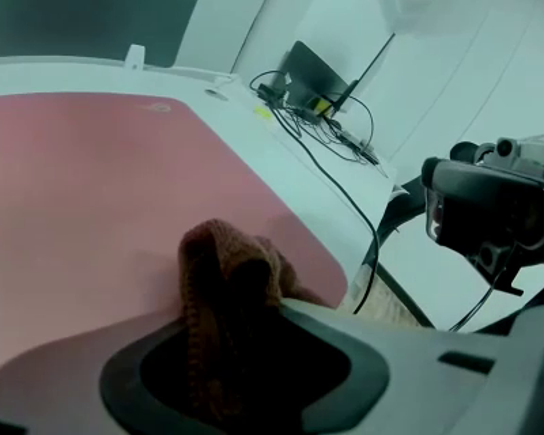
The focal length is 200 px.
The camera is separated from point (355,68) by 117 cm.
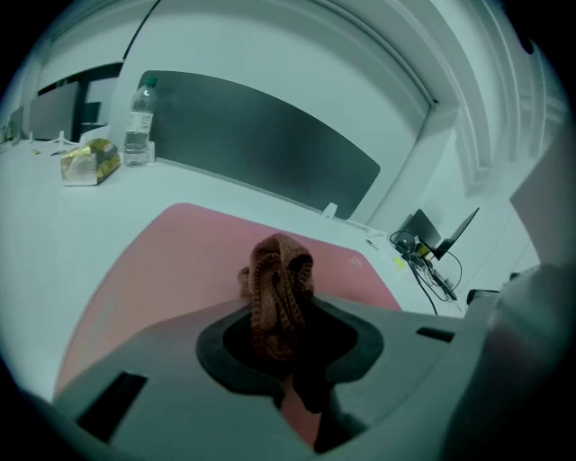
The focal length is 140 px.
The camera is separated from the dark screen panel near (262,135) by 30 cm.
